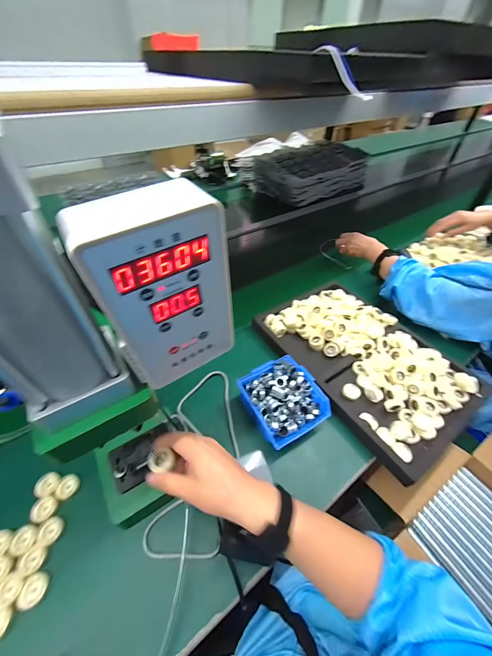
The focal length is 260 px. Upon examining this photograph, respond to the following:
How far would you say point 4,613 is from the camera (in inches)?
12.18

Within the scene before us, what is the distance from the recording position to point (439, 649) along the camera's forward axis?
0.736 feet

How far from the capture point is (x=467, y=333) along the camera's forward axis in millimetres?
615

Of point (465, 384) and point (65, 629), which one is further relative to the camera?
point (465, 384)

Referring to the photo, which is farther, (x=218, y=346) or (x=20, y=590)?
(x=20, y=590)

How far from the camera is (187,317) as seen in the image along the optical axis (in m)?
0.209

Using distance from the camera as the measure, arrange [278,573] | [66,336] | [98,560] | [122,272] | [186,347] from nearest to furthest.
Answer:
[122,272] → [66,336] → [186,347] → [98,560] → [278,573]

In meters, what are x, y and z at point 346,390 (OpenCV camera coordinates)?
(0.200, 0.124, 0.519)

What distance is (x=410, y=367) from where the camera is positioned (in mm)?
524

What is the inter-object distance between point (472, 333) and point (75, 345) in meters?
0.779

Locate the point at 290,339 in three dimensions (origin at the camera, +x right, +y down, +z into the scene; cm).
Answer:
(10.5, 2.7, 61.5)

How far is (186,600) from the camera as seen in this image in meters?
0.341

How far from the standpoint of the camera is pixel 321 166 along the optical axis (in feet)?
4.020

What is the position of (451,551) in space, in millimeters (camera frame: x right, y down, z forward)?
(390, 423, 494)

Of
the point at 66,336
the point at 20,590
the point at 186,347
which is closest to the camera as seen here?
the point at 66,336

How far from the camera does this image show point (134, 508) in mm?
360

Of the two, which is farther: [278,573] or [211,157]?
[211,157]

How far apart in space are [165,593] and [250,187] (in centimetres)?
140.3

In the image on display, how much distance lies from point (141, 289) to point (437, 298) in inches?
26.43

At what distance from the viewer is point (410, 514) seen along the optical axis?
513mm

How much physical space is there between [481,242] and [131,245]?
117.8cm

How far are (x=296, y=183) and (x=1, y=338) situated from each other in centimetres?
118.8

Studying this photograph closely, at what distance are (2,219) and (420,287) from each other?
72.2cm
